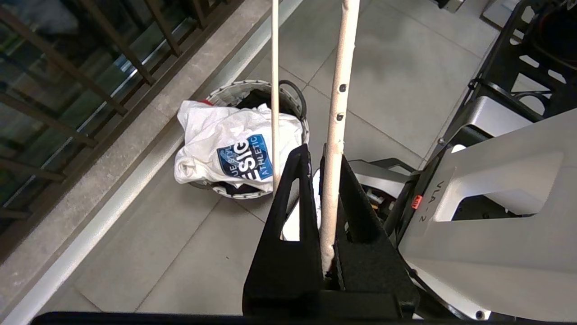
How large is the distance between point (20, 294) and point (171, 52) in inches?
32.94

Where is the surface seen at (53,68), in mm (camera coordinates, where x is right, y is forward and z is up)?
(-531, 663, 220)

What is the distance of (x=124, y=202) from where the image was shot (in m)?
1.073

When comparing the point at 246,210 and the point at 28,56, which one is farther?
the point at 246,210

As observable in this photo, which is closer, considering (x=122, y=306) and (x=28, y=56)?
(x=28, y=56)

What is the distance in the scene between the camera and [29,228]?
83.5 cm

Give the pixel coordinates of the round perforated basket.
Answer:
(295, 102)

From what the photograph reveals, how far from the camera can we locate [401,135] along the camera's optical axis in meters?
1.286

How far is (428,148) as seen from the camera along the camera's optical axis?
4.197ft

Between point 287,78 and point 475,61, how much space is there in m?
0.906

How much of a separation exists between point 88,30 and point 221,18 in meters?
0.457

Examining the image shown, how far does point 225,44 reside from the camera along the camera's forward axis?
1.038 meters

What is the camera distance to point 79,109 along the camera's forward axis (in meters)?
0.795

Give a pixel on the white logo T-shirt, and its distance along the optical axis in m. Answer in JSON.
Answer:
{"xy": [235, 149], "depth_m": 0.832}

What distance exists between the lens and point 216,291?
1111 mm

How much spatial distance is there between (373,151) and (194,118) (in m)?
0.763

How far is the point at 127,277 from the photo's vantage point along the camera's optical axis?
3.602 feet

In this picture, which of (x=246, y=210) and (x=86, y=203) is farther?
(x=246, y=210)

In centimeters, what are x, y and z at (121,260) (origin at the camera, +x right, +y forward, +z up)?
(-63.3, 110.9, -35.9)
